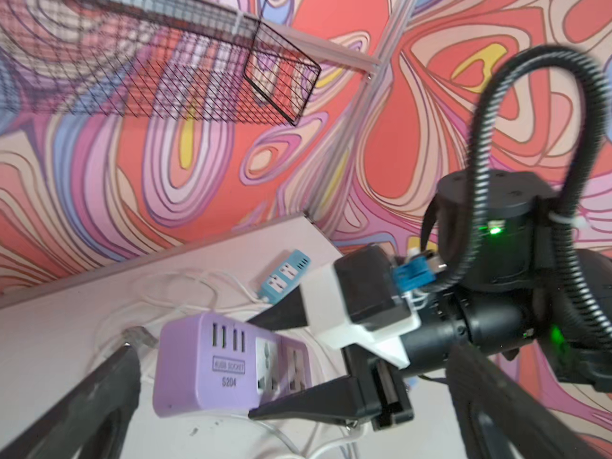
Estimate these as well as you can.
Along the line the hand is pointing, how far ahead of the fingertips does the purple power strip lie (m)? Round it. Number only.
0.06
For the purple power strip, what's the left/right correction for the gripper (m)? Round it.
left by 0.04
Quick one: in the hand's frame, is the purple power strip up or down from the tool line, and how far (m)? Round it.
down by 0.09
